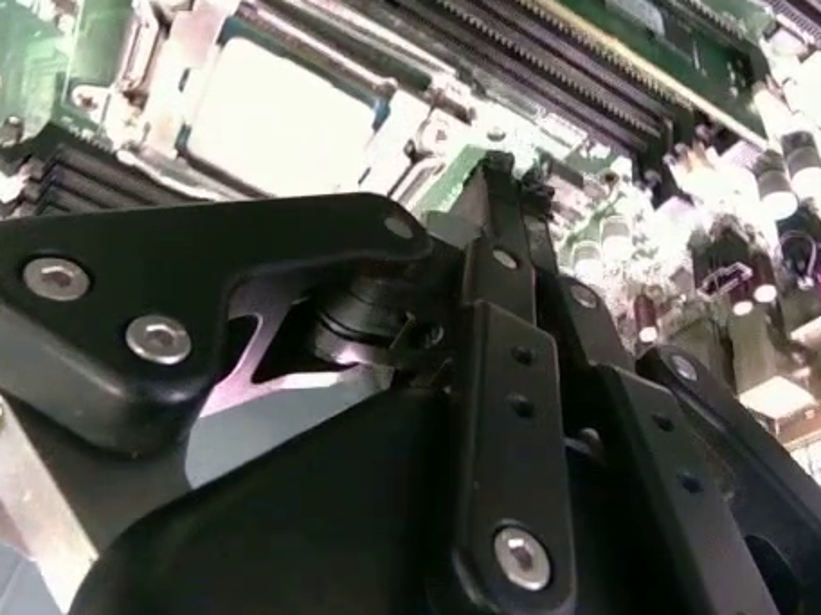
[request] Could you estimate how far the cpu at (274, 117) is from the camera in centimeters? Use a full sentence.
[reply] The estimated depth of the cpu at (274, 117) from the camera is 17.6 cm.
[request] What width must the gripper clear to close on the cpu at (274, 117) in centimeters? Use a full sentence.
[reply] For the cpu at (274, 117), the width is 4.2 cm.
